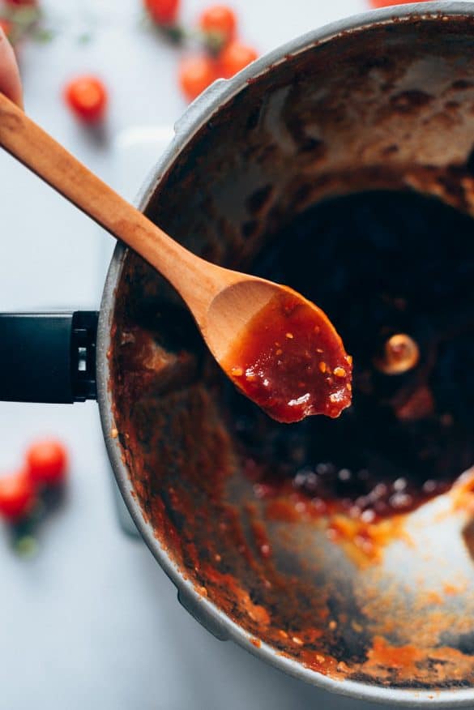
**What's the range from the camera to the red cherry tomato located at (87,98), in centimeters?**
around 67.6 cm

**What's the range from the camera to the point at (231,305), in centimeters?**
around 55.0 cm

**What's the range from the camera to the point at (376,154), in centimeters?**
around 65.1 cm

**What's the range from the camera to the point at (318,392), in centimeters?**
around 55.3 cm

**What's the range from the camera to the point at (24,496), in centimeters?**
around 68.5 cm

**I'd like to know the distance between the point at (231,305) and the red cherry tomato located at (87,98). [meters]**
around 0.192 m

